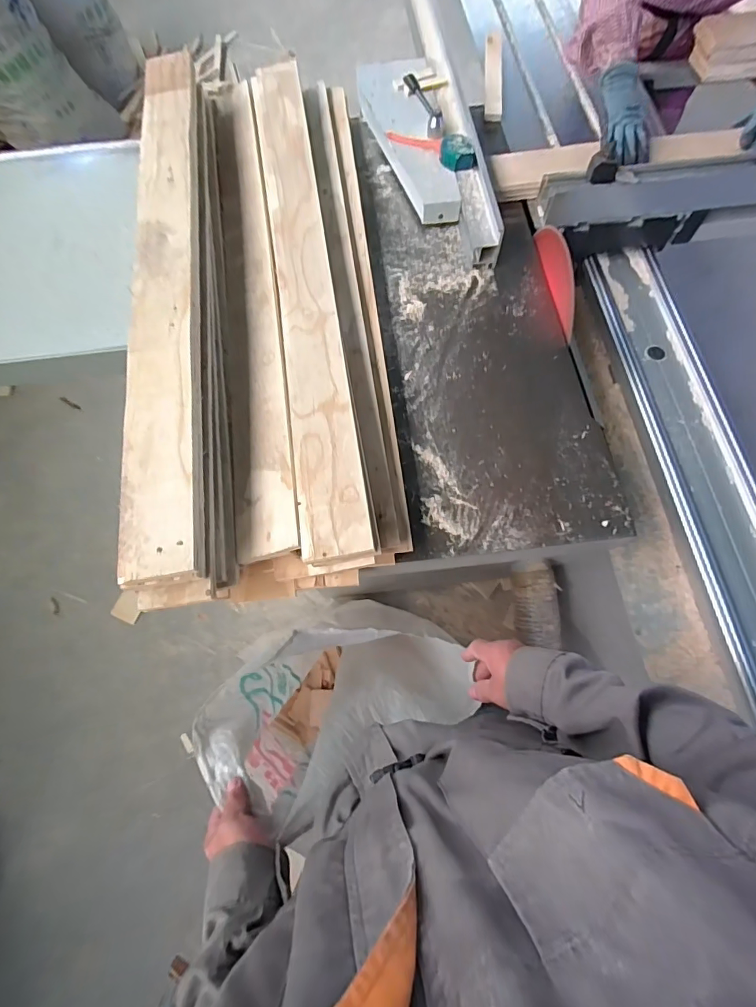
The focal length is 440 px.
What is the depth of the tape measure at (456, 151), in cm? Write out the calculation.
Opposite edges: (439, 154), (476, 154)
True span ≈ 7.4 cm
Apparent span = 476 - 439 = 37 px
Distance = focal length × true span / apparent span = 440 × 7.4 / 37 = 88.0 cm
